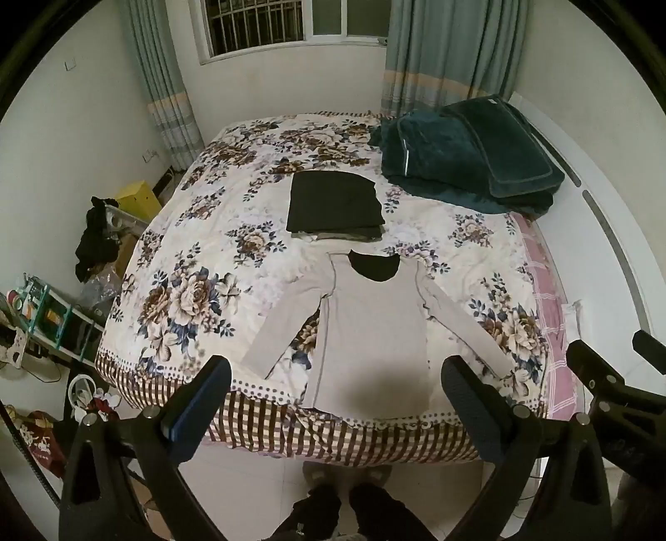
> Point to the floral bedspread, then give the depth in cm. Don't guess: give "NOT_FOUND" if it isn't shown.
(199, 233), 88.9 cm
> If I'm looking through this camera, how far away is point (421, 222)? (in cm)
93.0
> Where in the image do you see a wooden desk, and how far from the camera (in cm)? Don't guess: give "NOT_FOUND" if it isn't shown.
NOT_FOUND
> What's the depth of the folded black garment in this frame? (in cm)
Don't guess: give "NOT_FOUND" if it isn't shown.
81.4
